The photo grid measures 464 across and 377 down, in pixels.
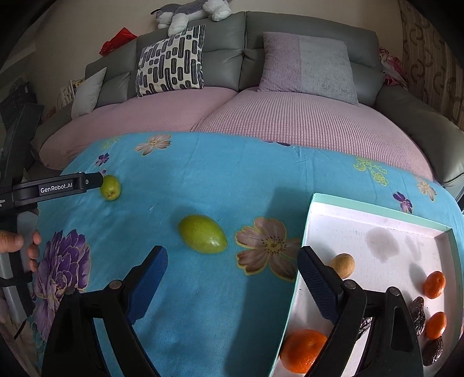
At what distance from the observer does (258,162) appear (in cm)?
27.5

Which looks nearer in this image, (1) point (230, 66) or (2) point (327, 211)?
(2) point (327, 211)

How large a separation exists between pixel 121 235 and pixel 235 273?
6.06 inches

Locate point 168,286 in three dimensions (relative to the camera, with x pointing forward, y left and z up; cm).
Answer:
(15.5, 6.4, -8.7)

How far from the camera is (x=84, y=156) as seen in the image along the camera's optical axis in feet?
1.171

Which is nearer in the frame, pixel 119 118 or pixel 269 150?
pixel 269 150

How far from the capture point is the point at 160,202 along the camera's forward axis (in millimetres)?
235

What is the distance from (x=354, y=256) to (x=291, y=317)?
0.097 m

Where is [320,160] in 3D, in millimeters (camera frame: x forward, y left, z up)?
(269, -151, 65)

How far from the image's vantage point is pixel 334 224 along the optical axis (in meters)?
0.186

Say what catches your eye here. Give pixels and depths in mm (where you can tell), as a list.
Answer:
- sofa [289, 58]: 503 mm
- tray [310, 221]

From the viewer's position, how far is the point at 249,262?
0.172 metres

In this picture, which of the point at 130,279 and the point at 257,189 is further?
the point at 257,189

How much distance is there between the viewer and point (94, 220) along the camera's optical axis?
217 millimetres

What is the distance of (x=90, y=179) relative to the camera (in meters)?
0.155

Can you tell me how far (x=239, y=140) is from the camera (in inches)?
12.59

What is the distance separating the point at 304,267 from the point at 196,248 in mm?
107

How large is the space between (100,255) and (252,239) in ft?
0.643
